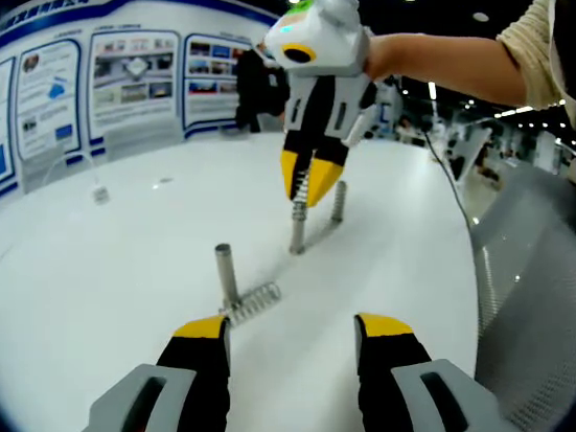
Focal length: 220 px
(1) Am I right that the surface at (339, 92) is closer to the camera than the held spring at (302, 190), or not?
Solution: yep
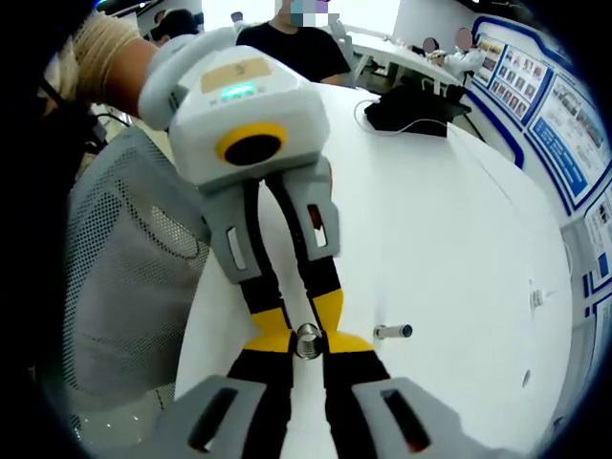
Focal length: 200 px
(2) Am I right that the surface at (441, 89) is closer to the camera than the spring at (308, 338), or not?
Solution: nope
